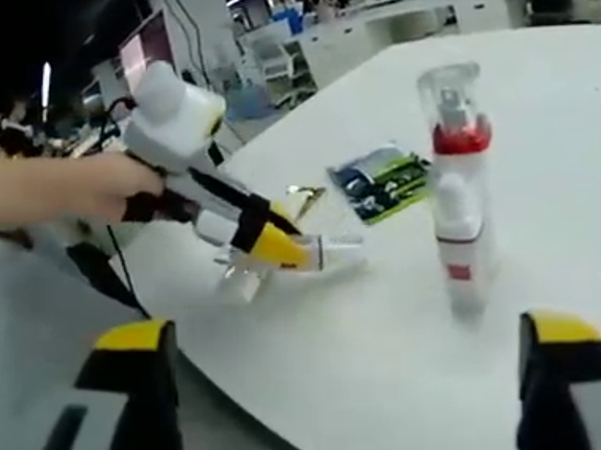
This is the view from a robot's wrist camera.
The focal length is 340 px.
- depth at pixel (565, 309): 180 mm
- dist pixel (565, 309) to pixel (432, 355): 105 mm
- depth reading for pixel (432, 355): 214 mm
